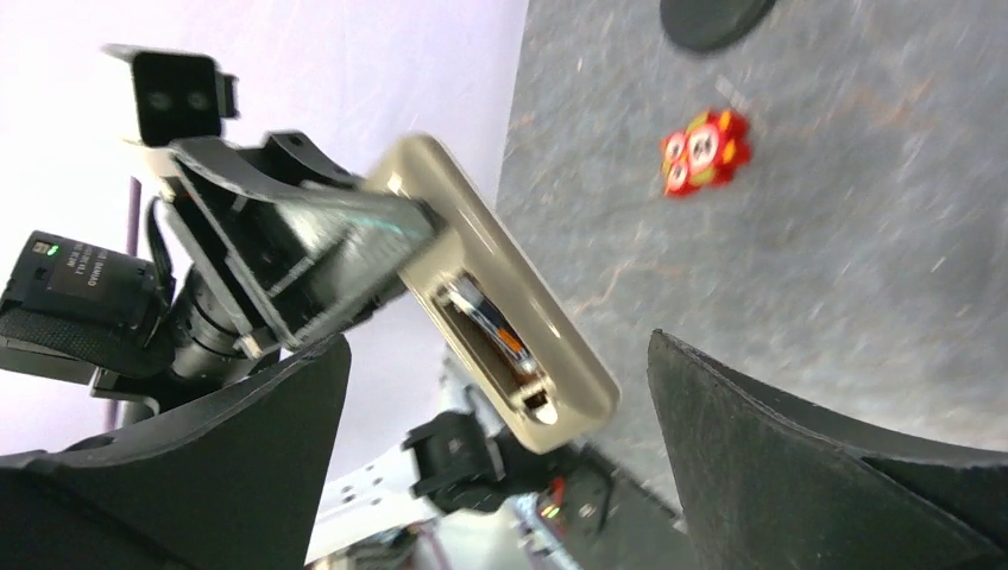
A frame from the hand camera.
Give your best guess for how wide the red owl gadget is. 6.4 cm
